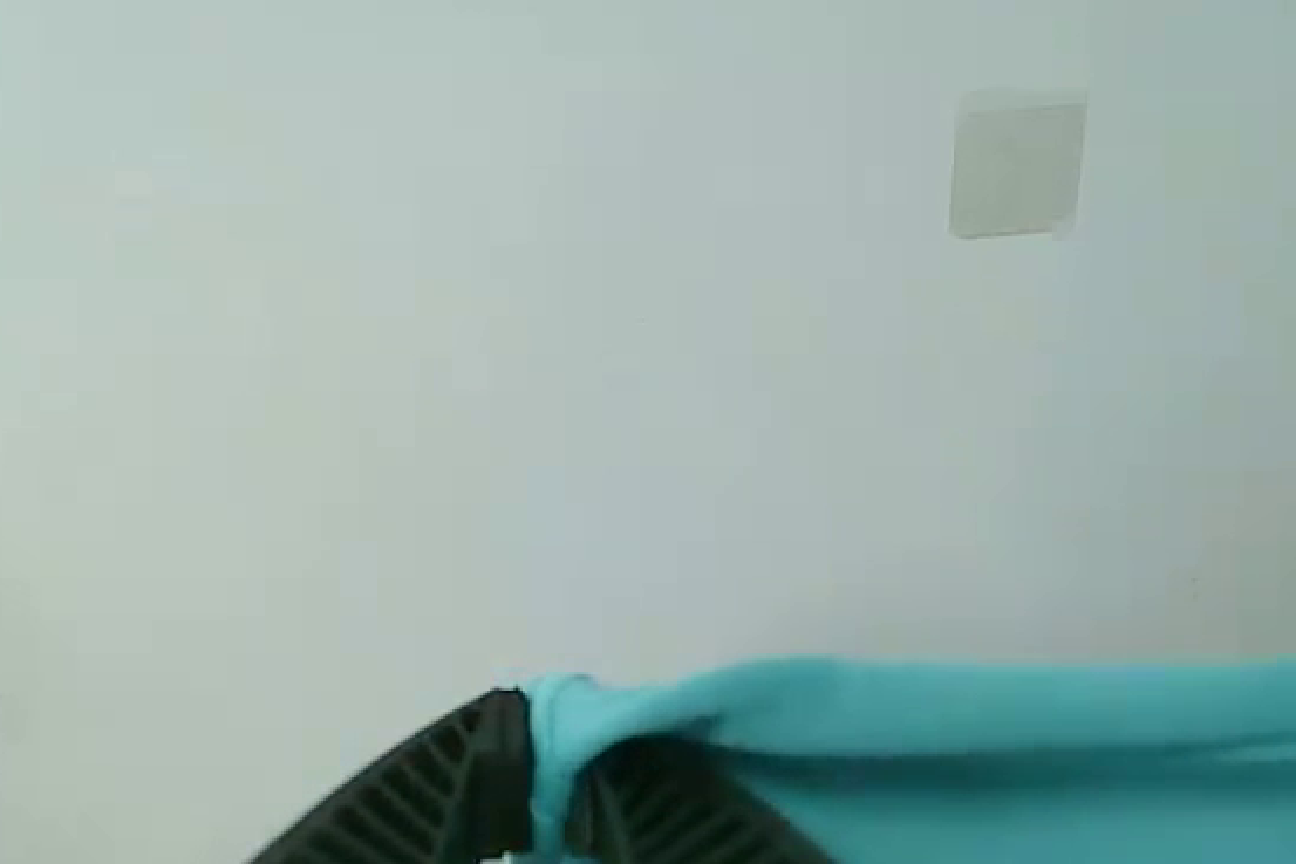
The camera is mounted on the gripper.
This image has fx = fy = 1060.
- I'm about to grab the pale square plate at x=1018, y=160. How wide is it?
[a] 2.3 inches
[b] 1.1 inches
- a
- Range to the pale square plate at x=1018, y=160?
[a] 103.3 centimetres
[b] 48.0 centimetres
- b
